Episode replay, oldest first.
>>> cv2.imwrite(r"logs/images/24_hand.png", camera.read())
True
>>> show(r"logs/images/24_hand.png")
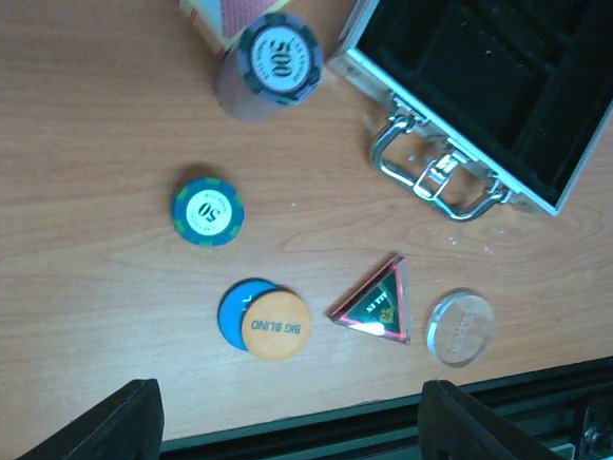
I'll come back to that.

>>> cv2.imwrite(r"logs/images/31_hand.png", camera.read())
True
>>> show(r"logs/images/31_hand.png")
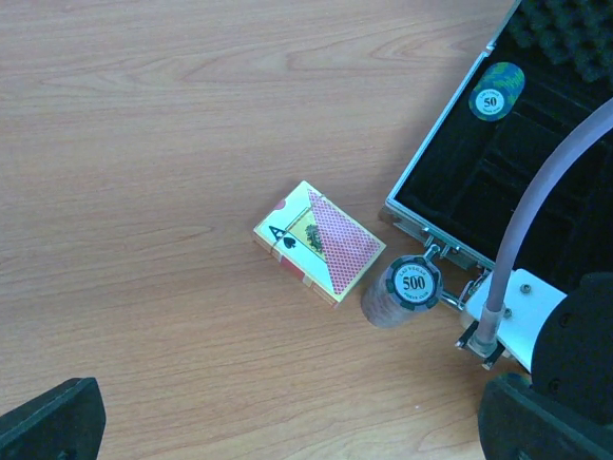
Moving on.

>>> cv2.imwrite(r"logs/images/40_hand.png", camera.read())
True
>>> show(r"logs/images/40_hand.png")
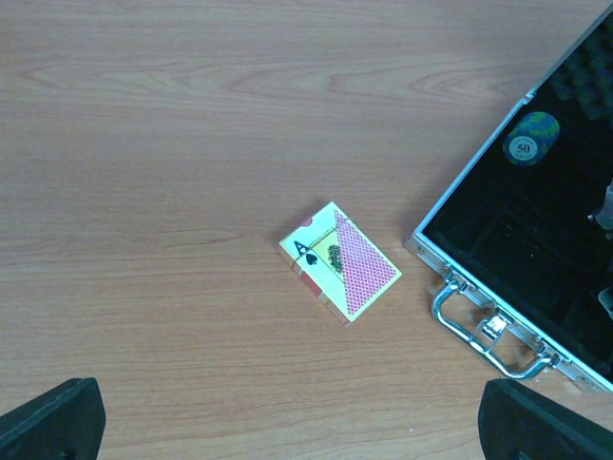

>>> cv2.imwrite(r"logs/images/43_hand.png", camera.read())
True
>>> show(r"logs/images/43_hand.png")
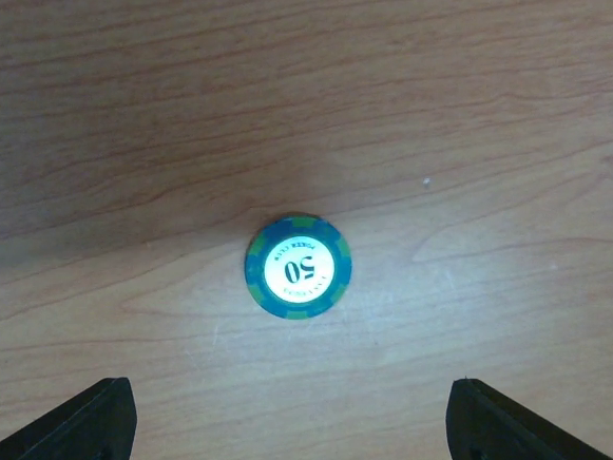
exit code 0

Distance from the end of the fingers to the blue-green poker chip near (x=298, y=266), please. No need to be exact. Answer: 64 mm
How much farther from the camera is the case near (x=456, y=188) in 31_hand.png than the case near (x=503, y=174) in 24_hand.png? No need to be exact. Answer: 83 mm
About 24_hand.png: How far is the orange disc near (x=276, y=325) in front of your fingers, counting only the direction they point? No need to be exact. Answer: 158 mm
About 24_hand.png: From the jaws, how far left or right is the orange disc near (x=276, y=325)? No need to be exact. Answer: 9 mm to the left
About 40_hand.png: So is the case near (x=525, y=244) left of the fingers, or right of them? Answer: right
